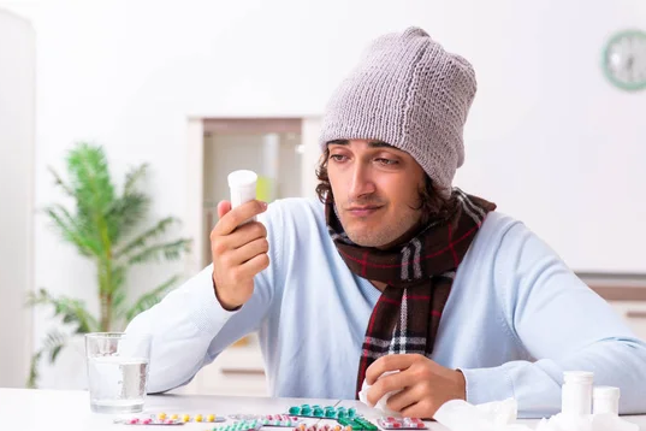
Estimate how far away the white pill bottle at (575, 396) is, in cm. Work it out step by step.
Edge pixels: (577, 371), (577, 415)
Real size ≈ 4.9 cm
Size in the image = 415 - 371 = 44 px
Focal length ≈ 1760 px
Depth = focal length * real size / size in the image = 1760 * 4.9 / 44 = 196.0 cm
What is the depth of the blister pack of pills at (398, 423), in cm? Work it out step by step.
Edge pixels: (377, 422), (424, 423)
Real size ≈ 5.4 cm
Size in the image = sqrt((424 - 377)^2 + (423 - 422)^2) = 47 px
Depth = focal length * real size / size in the image = 1760 * 5.4 / 47 = 202.2 cm
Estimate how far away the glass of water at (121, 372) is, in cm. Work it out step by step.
Edge pixels: (117, 333), (117, 413)
Real size ≈ 9.5 cm
Size in the image = 413 - 333 = 80 px
Depth = focal length * real size / size in the image = 1760 * 9.5 / 80 = 209.0 cm
